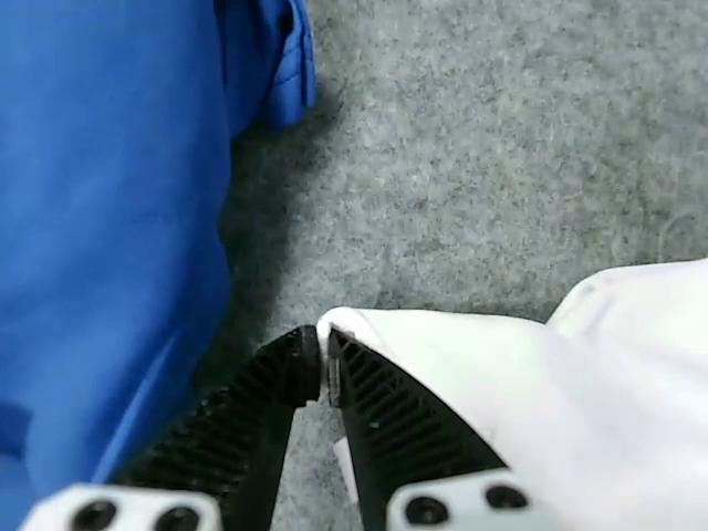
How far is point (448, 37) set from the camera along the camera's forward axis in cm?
15.2

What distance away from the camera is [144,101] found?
100 mm

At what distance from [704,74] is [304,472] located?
161 millimetres

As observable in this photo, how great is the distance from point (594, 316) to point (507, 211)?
0.119 feet

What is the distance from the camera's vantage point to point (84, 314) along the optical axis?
0.105 metres

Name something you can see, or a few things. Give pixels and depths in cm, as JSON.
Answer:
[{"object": "blue shirt", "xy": [100, 199], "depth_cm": 10.1}]

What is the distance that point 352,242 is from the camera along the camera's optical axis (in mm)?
145

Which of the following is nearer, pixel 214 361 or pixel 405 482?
pixel 405 482

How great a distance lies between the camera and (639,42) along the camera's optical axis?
0.483 ft

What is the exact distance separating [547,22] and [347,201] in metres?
0.080

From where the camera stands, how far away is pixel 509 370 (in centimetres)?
12.7

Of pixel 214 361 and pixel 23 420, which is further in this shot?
pixel 214 361

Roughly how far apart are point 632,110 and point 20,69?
153 mm

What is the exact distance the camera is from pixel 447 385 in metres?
0.128

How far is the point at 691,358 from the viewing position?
12.5 centimetres

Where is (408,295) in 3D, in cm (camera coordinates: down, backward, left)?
(1.1, -14.3, -1.9)

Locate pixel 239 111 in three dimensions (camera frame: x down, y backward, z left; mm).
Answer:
(-38, -131, 27)

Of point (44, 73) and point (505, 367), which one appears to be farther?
point (505, 367)
